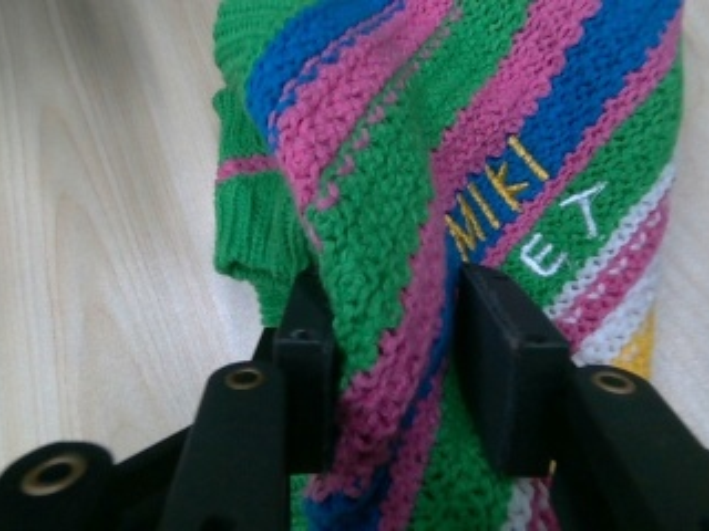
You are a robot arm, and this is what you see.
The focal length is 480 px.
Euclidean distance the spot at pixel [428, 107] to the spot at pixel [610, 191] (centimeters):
4.3
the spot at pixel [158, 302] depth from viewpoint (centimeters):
14.3
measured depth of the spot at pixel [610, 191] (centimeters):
9.6
